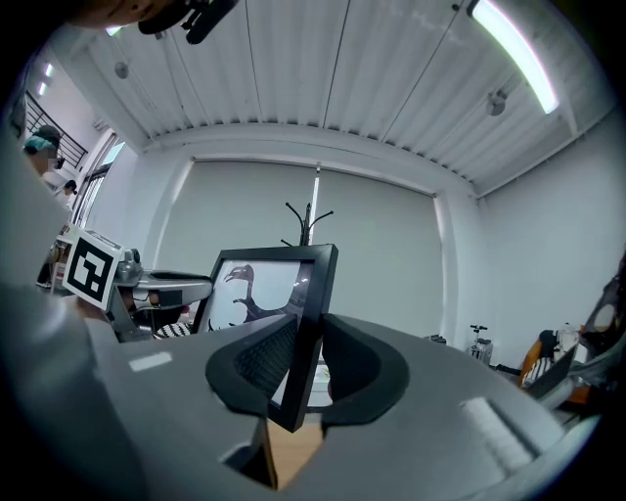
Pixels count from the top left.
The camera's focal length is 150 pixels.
**The surface at [345, 125]: more than 3 metres from the lens or not?
A. No
B. Yes**
A

**How far apart are the surface at [311, 275] and the surface at [338, 299] in real space, point to point?
A. 3.9 metres
B. 1.3 metres
C. 2.3 metres
D. 6.6 metres**
B

**Report the depth value at the surface at [426, 218].
A. 2.8 metres
B. 1.7 metres**
B

**Based on this photo, what's the distance between the surface at [319, 294] and the surface at [345, 125]?
A. 3.1 metres
B. 1.9 metres
C. 8.6 metres
D. 5.2 metres**
B

**Camera-to-surface at [371, 141] range?
A. 0.8 metres
B. 0.4 metres
C. 0.2 metres
D. 1.5 metres**
D

**Need the farther of the surface at [338, 299] and the surface at [319, 294] from the camera.
A. the surface at [319, 294]
B. the surface at [338, 299]**
B

**I'd like the distance from the camera to the surface at [214, 199].
A. 2.6 metres
B. 1.4 metres**
B

**Is the surface at [311, 275] nearer than 0.08 metres to the camera or not?
A. Yes
B. No**
B

